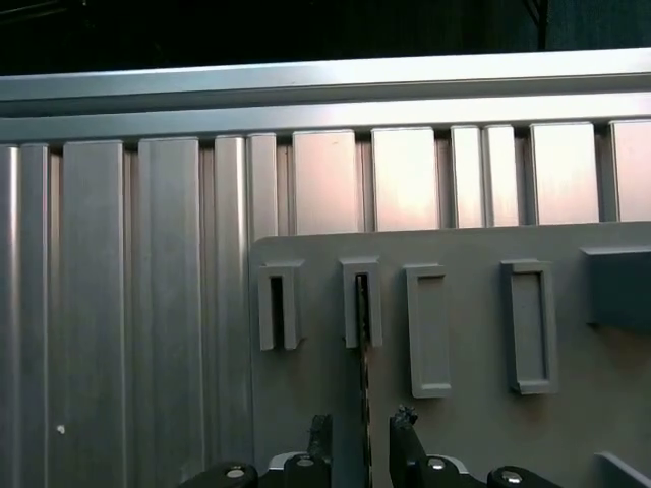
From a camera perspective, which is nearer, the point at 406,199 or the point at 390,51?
the point at 406,199

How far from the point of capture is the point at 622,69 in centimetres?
19.9

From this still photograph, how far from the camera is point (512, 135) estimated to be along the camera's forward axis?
7.91 inches

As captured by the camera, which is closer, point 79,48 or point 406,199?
point 406,199

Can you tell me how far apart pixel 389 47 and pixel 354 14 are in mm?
122

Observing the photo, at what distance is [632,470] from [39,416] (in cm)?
27.8

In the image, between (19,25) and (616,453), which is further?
(19,25)

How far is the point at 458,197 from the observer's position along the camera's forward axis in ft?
0.656

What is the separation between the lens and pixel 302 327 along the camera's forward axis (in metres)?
0.193

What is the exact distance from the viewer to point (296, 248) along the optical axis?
195 mm

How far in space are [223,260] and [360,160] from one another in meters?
0.085

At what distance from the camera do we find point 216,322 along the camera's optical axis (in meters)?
0.199

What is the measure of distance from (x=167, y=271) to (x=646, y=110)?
0.829ft

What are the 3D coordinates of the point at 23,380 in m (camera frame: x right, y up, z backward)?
(-0.150, -0.066, -0.200)

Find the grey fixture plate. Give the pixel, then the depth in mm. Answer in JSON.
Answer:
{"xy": [468, 427], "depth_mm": 190}

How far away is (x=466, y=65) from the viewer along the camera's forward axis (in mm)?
201

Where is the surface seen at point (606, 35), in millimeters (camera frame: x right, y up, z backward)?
(731, 554, -1030)

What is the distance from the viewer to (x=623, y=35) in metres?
1.032
